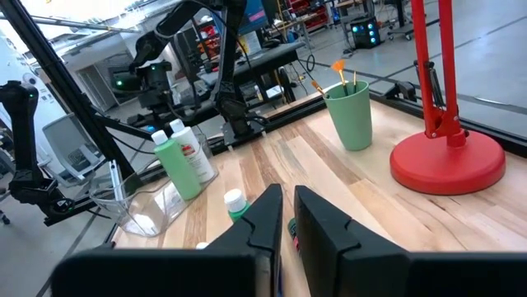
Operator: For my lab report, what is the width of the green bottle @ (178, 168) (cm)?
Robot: 5 centimeters
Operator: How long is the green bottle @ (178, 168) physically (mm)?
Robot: 170 millimeters
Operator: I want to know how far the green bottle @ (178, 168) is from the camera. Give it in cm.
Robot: 59 centimeters
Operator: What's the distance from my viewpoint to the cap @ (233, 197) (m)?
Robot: 0.38 meters
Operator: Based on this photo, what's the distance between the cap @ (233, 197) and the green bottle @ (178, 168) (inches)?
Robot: 10 inches
